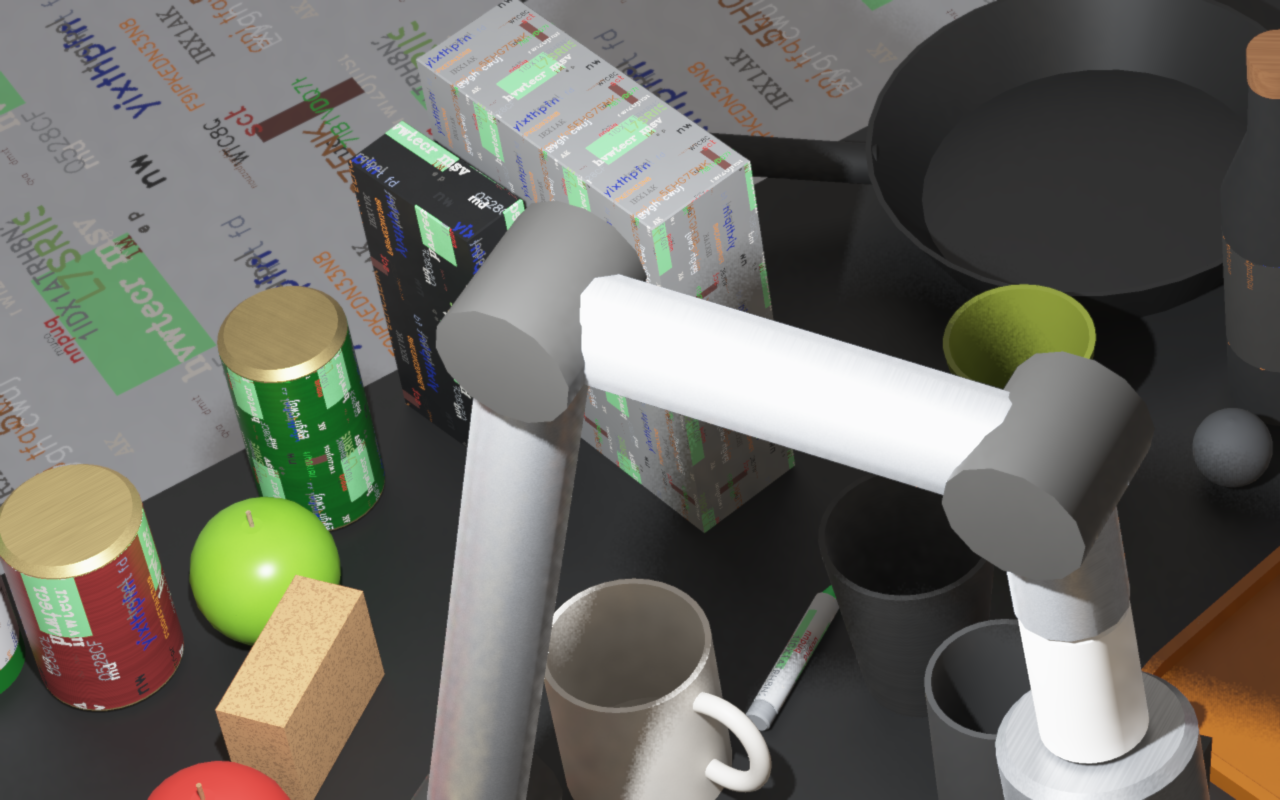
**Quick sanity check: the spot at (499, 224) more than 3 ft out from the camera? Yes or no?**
yes

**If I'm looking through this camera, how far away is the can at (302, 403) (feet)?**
7.3

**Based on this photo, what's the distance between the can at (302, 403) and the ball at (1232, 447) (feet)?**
1.5

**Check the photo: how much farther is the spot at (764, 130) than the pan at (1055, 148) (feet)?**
4.2

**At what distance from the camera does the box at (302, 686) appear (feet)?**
7.0

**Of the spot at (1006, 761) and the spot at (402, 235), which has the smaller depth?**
spot at (1006, 761)

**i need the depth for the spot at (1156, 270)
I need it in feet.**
7.7

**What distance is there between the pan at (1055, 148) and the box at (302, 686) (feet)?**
1.8

